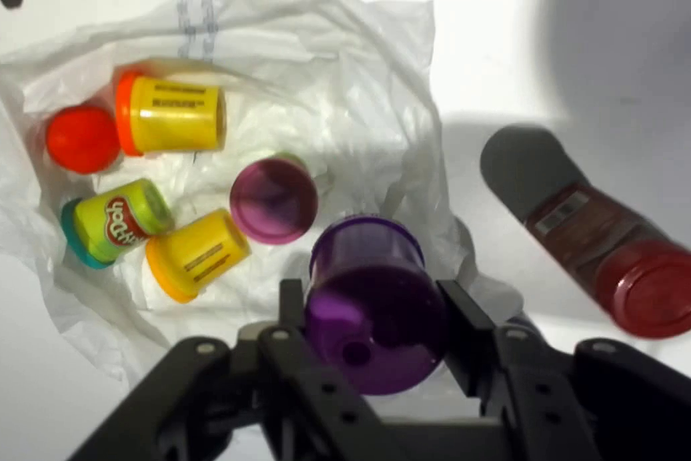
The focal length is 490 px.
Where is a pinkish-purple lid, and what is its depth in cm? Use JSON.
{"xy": [274, 192], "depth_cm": 28.1}
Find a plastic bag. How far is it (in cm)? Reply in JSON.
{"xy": [319, 64], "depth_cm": 27.2}
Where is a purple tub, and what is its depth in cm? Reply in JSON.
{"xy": [375, 304], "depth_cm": 15.0}
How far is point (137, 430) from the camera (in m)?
0.090
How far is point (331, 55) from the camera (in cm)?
26.5
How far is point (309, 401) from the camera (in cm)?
9.2
